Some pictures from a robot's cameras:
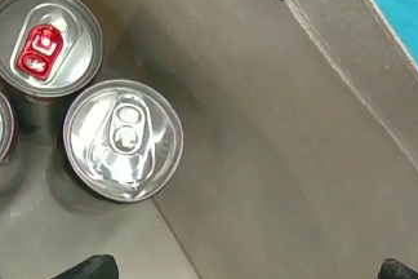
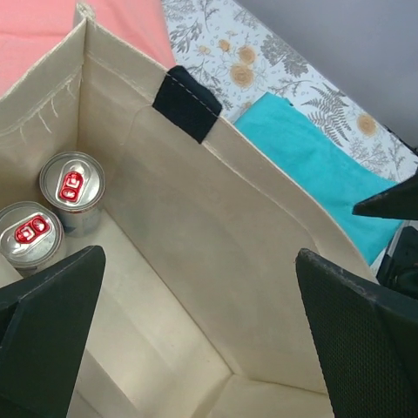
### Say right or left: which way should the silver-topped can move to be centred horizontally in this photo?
Right.

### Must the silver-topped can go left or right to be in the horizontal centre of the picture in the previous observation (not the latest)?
Right.

